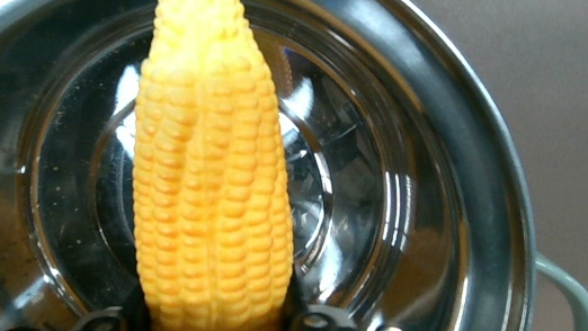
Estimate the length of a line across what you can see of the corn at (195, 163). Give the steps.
Actual span ≈ 4.3 cm
Edge pixels: (134, 166), (286, 161)
Apparent span = √((286 - 134)² + (166 - 161)²) = 152 px
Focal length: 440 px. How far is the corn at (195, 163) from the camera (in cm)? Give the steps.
Distance from the camera = focal length · actual span / apparent span = 440 · 4.3 / 152 = 12.4 cm
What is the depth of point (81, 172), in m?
0.20
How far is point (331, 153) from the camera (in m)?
0.21
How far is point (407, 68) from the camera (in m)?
0.15
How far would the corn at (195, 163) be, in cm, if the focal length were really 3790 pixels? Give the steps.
Distance from the camera = focal length · actual span / apparent span = 3790 · 4.3 / 152 = 107.2 cm
